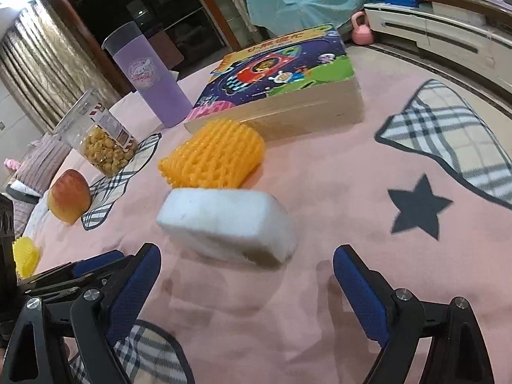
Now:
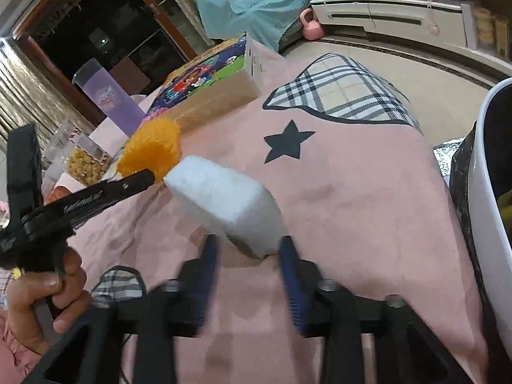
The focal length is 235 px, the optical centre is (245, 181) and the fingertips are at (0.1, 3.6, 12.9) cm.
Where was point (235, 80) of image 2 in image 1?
[339, 89]
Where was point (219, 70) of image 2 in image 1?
[313, 69]
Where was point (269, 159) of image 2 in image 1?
[397, 228]
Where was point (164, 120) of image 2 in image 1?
[238, 123]
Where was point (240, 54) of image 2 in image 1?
[340, 53]
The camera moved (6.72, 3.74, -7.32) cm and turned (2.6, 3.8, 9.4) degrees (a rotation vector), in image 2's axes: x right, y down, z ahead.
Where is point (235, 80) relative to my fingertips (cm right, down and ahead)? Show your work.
In image 1: (339, 89)
Lens distortion: too large to triangulate
Estimated depth ≈ 25.5 cm
Right of the camera ≈ -1.1 cm
Down from the camera ≈ -11.7 cm
From the fingertips = (right, down, depth) − fingertips = (-1.1, -11.7, 25.5) − (0.1, 3.6, 12.9) = (-1.2, -15.3, 12.6) cm
Between the fingers? no
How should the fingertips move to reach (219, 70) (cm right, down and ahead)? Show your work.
In image 1: (313, 69)
Lens distortion: too large to triangulate
Estimated depth ≈ 28.0 cm
Right of the camera ≈ -3.4 cm
Down from the camera ≈ -14.3 cm
From the fingertips = (right, down, depth) − fingertips = (-3.4, -14.3, 28.0) − (0.1, 3.6, 12.9) = (-3.5, -17.9, 15.1) cm
Between the fingers? no
